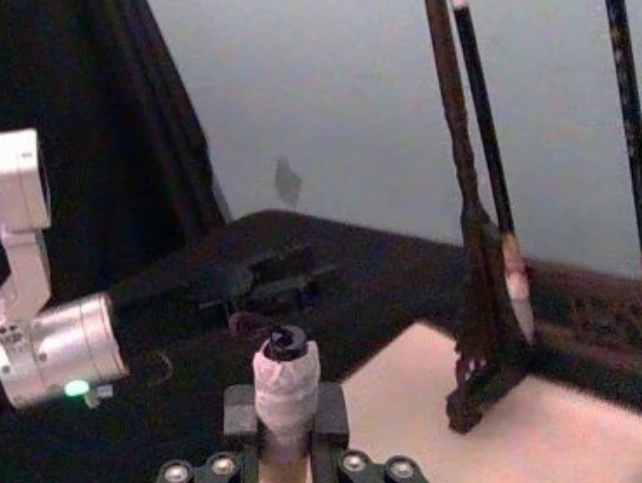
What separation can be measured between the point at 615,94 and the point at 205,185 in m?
0.697

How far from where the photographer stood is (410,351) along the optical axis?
1.867ft

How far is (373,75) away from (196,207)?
470mm

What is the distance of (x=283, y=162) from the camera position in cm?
92.0

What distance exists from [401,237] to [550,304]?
345 mm

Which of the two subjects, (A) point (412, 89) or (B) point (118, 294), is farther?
(B) point (118, 294)

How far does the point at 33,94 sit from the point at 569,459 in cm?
80.2

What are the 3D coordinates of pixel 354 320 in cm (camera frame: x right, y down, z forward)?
(3.0, 7.2, 64.2)

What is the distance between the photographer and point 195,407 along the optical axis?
585 mm

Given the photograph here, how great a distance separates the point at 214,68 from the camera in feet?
3.084

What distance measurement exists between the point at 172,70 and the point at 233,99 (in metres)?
0.144

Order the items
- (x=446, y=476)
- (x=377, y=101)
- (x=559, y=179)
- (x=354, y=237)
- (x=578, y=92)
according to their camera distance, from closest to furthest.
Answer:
(x=446, y=476) < (x=578, y=92) < (x=559, y=179) < (x=377, y=101) < (x=354, y=237)

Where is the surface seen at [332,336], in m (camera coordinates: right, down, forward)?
(0.009, 0.084, 0.628)

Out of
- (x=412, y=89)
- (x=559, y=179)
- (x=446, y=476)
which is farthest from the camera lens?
(x=412, y=89)

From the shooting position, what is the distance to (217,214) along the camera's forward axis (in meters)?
1.112

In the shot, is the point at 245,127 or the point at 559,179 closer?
the point at 559,179

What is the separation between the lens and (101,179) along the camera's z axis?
98.9 centimetres

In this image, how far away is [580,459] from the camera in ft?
1.415

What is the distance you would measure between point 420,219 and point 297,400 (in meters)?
0.628

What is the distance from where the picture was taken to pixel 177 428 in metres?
0.564

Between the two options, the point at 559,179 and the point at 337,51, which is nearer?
the point at 559,179

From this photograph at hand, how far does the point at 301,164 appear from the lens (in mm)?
891

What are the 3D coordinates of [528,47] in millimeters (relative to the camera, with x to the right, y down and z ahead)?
(166, -156, 557)
